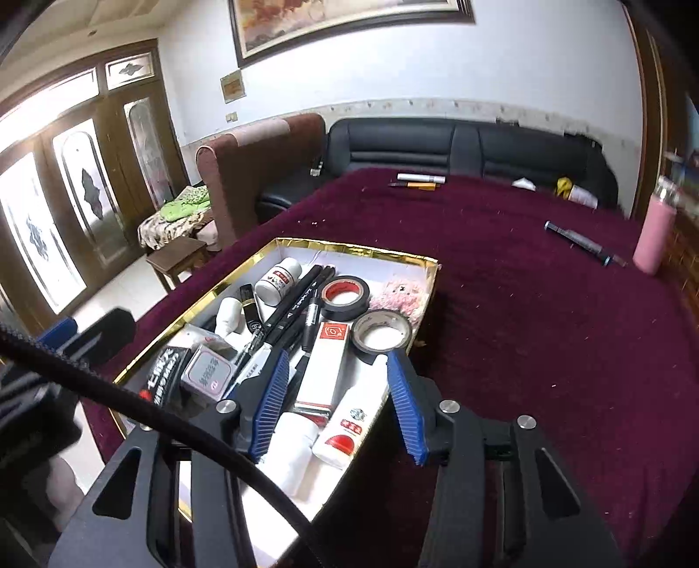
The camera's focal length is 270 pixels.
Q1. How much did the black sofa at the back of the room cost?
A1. The photo can't tell us its price.

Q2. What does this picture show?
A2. A gripper with blue pads is positioned over a gold-edged tray of assorted small items on a cloth-covered table in a living room.

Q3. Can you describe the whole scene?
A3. A room has a large table draped in dark cloth, holding an open tray filled with bottles, tape rolls, pens and small boxes, with a dark gripper in the foreground. Behind the table are a black sofa and a framed picture on a pale wall. Wooden doors with decorated glass panels let in light on the left.

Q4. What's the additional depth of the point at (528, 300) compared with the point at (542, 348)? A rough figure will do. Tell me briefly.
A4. Estimated 52 mm.

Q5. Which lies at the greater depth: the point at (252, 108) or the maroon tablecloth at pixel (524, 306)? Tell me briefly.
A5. The point at (252, 108) is the farther one.

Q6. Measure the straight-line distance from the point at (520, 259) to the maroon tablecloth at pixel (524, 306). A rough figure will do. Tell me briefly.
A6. About 101 mm, straight-line.

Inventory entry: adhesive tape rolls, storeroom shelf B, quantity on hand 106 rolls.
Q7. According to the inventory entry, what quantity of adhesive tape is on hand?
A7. 106 rolls

